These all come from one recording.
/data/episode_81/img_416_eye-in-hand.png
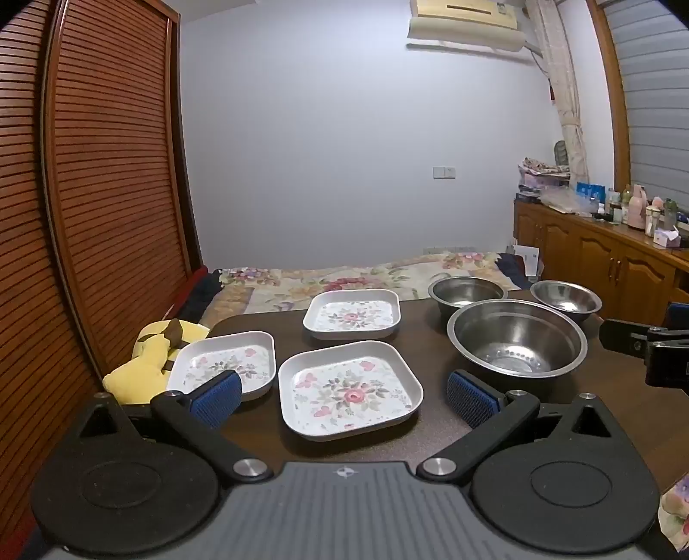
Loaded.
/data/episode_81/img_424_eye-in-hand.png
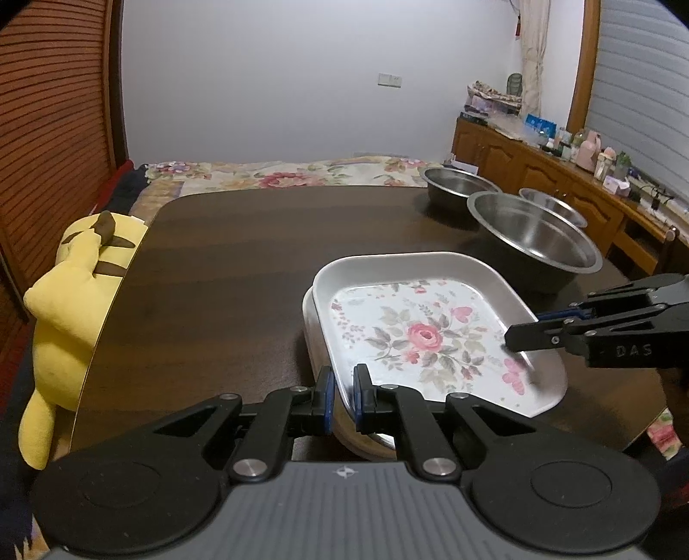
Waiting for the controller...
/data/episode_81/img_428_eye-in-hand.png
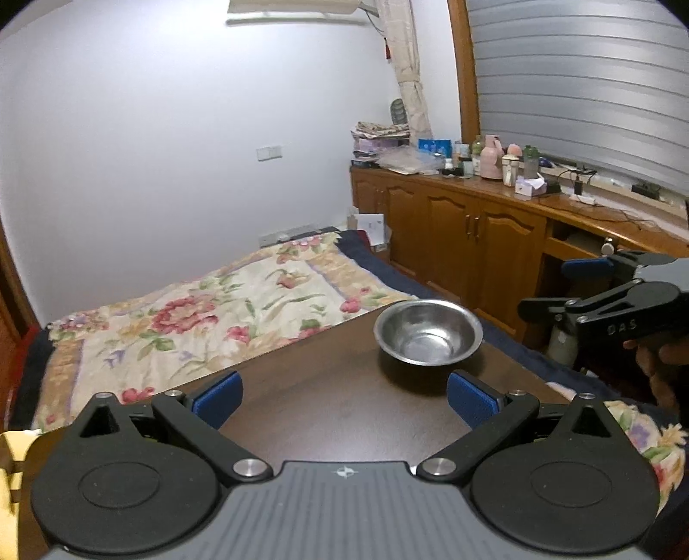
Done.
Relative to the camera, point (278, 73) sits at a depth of 169.6 centimeters.
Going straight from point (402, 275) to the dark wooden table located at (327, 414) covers 94.5 centimeters.
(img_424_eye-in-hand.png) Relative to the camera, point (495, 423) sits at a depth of 8.1 centimeters.
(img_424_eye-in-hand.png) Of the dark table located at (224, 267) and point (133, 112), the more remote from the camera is point (133, 112).
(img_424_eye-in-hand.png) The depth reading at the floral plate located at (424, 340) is 20.4 centimeters.
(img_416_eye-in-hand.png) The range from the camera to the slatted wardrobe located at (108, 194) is 74.4 centimeters.
